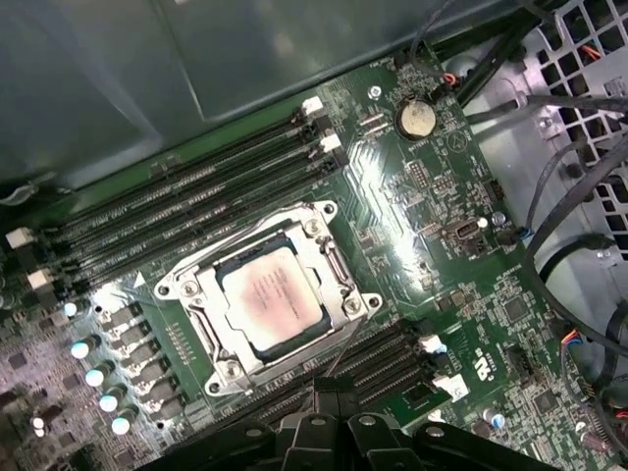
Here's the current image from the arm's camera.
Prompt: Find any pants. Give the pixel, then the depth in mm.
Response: I don't see the pants anywhere in the frame.

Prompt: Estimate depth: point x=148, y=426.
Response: 193 millimeters

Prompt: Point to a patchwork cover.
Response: This photo doesn't show any patchwork cover.

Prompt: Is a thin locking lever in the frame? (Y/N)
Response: Y

